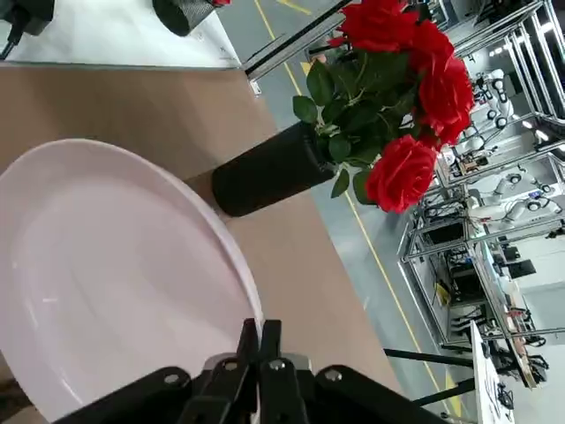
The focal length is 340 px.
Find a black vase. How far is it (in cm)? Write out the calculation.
Location: (273, 170)
Opposite edges: (254, 147), (283, 198)
Apparent size = sqrt((283 - 254)**2 + (198 - 147)**2) = 59 px
Real size ~ 9.1 cm
Distance = focal length * real size / apparent size = 340 * 9.1 / 59 = 52.4 cm
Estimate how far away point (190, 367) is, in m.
0.185
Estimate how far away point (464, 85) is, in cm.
39.9
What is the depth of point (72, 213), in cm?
18.1
